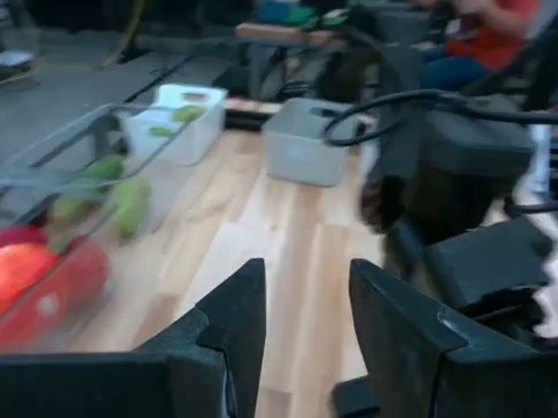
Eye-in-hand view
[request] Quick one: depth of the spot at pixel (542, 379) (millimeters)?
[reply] 39 millimeters.
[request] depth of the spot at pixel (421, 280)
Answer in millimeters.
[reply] 223 millimeters.
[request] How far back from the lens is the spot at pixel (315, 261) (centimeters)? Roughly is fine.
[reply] 47 centimeters.
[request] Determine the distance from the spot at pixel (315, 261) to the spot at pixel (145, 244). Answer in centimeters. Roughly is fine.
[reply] 22 centimeters.
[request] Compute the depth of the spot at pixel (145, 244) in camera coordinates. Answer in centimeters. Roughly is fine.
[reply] 48 centimeters.
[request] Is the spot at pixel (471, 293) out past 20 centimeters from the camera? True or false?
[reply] False.
